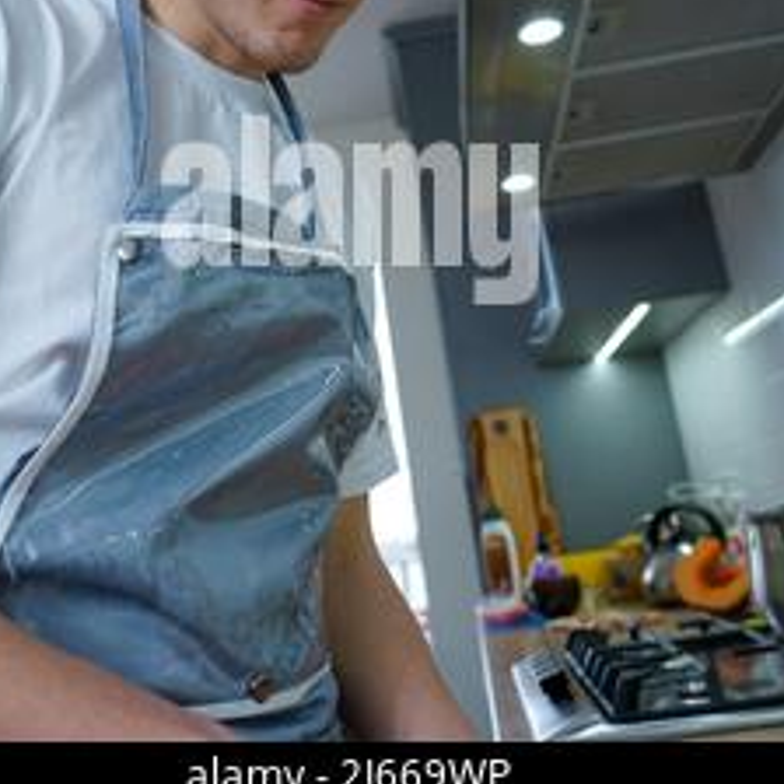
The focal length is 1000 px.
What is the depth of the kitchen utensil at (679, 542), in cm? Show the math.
Endpoints: (681, 500), (681, 604)
Real size ≈ 18.6 cm
Apparent size = 604 - 500 = 104 px
Distance from the camera = focal length × real size / apparent size = 1000 × 18.6 / 104 = 178.8 cm
